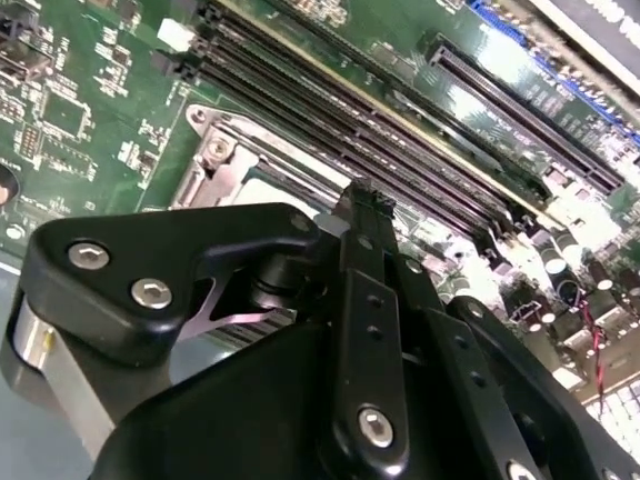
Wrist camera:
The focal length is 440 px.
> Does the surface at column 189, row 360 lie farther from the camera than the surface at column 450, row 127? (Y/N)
Y.
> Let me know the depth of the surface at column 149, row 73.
161 mm.
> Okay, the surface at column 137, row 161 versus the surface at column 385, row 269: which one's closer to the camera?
The surface at column 385, row 269.
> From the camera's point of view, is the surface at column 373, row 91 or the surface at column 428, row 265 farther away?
The surface at column 428, row 265.
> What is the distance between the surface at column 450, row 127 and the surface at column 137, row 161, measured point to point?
125 mm.
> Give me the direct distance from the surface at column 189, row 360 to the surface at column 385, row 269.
153 mm.
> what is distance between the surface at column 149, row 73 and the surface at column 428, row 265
137 mm.
